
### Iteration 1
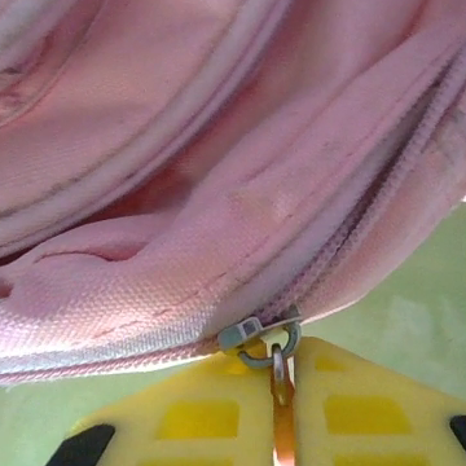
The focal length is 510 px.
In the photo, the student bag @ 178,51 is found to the left of the gripper.

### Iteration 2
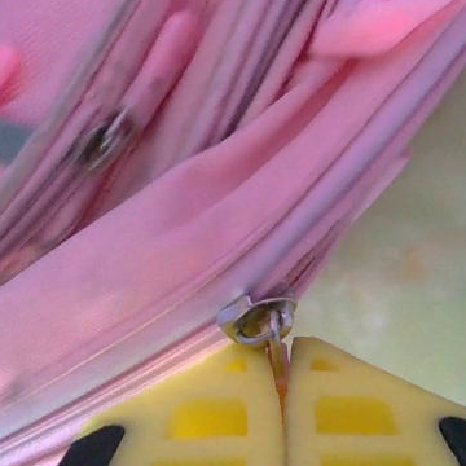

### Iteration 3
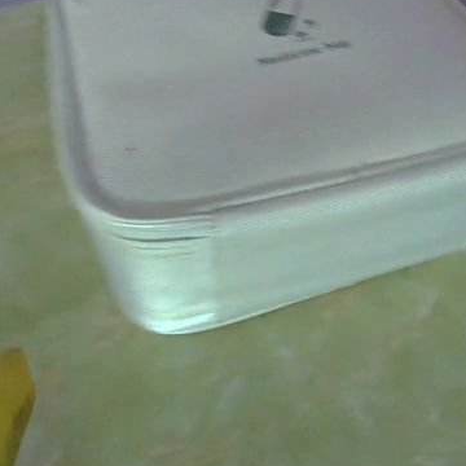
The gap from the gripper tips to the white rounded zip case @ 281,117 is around 158 mm.

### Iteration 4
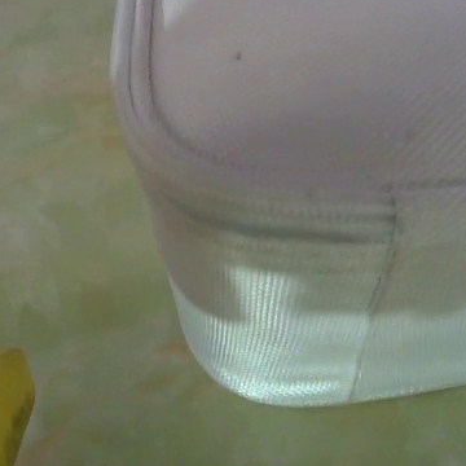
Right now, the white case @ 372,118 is 51 mm from the gripper tips.
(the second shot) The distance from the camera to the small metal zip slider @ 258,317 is 84 mm.
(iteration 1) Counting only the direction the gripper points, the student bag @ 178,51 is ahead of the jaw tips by 36 mm.
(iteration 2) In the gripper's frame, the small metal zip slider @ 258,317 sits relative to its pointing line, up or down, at 14 mm up.
